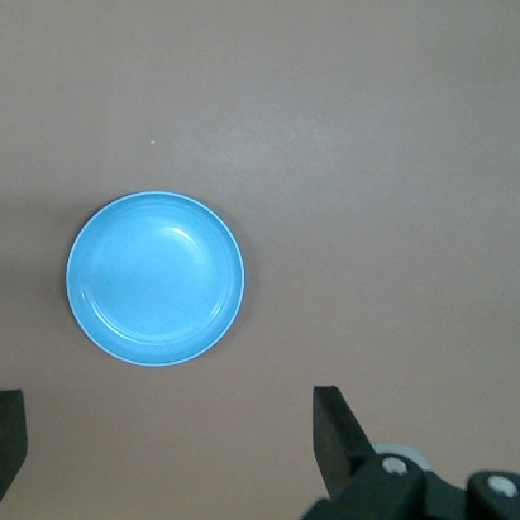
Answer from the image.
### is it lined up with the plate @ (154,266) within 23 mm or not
no

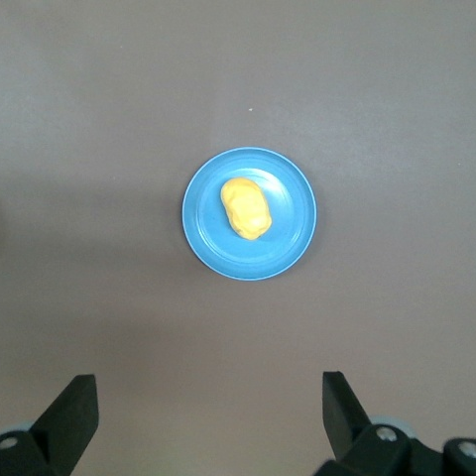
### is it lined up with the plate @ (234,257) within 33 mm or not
yes

